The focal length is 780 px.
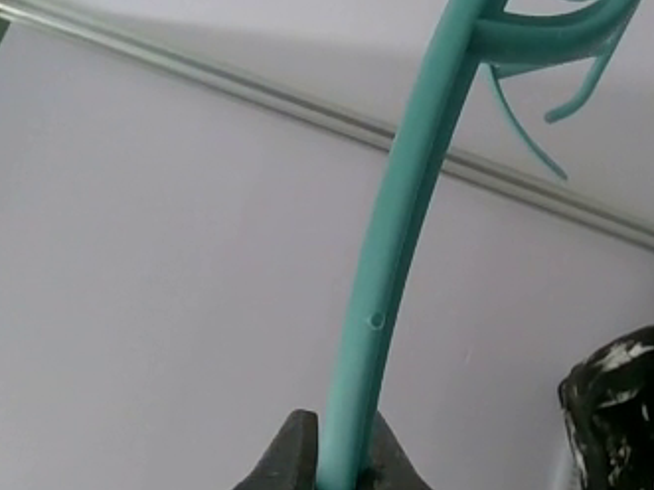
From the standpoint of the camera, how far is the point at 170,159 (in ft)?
3.19

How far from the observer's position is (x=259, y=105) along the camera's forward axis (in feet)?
3.30

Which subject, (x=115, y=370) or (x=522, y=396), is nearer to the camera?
(x=115, y=370)

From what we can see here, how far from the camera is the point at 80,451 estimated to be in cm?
85.1

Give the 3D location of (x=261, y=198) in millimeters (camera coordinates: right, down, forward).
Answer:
(-80, -56, 974)

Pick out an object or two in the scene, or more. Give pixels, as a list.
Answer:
- teal hanger (408, 210)

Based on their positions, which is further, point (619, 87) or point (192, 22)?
point (192, 22)

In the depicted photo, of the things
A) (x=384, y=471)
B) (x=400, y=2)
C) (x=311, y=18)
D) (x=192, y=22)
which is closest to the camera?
(x=384, y=471)

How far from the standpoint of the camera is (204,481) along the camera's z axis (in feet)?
2.83

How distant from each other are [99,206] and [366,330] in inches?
34.62

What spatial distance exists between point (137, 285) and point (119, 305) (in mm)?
31

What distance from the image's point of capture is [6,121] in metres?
0.95

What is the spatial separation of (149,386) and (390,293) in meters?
0.82

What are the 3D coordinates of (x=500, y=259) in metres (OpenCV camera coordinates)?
(0.227, 0.021, 1.007)

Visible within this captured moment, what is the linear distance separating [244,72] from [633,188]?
1.665 feet

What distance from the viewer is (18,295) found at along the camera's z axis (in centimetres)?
89.2

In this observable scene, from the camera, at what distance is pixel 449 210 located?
1.01 m

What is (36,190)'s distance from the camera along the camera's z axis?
0.93 meters
